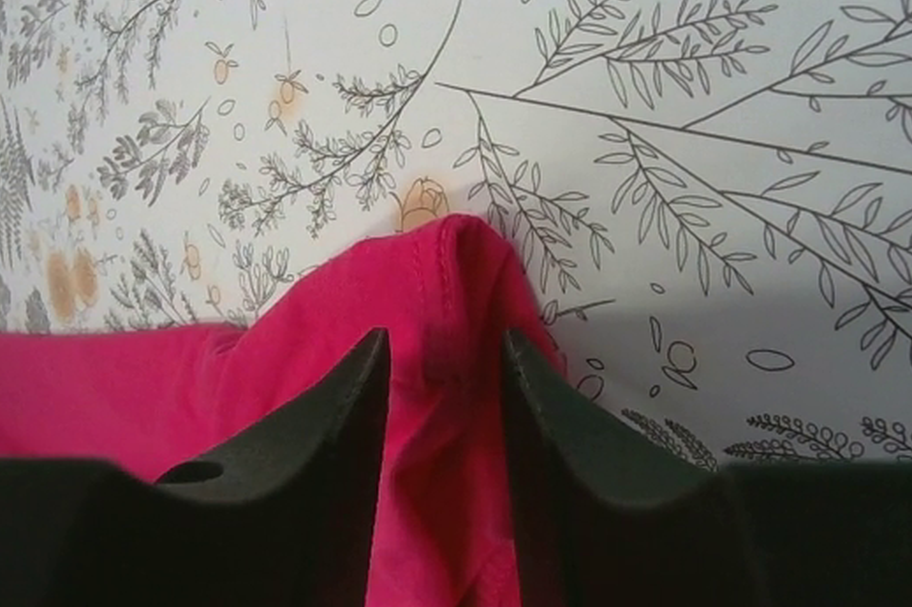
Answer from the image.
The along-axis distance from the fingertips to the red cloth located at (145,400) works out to 6.4 cm.
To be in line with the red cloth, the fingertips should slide 13.3 cm left.
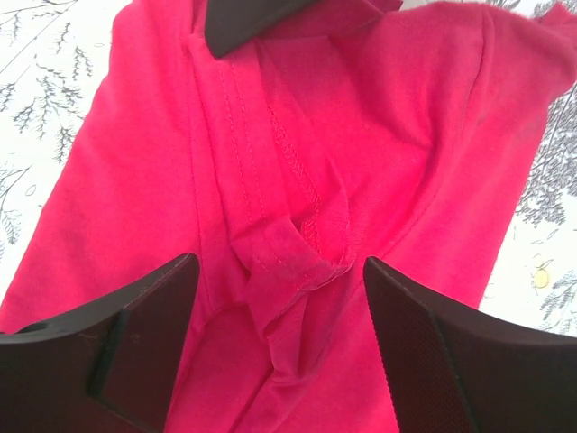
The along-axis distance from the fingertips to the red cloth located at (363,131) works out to 7.1 cm.
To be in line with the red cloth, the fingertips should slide 4.4 cm right.
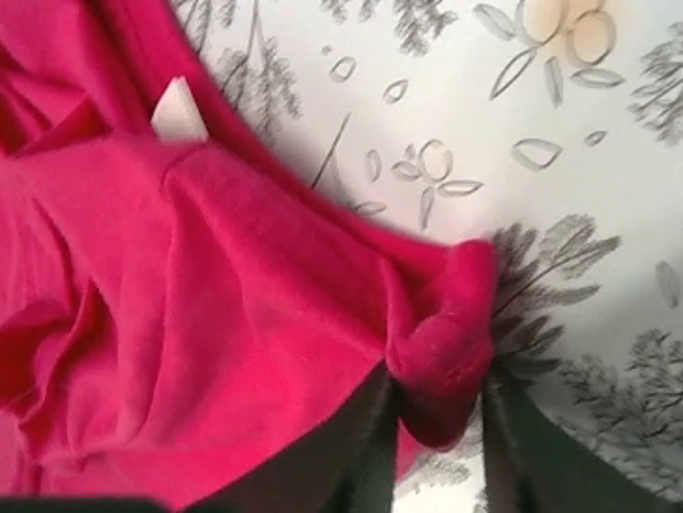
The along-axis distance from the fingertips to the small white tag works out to 6.5 cm.
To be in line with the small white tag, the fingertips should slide 6.5 cm left.
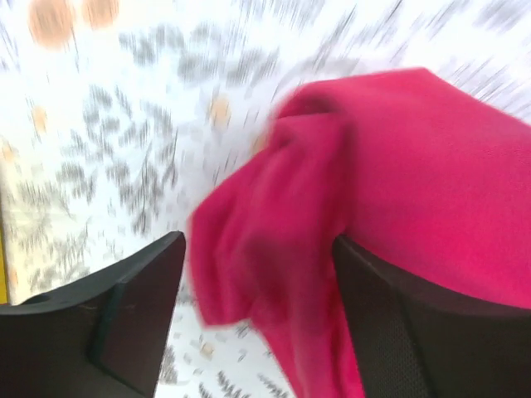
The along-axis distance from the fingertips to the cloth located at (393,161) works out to 2.3 cm.
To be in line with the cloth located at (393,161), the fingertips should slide 6.0 cm right.
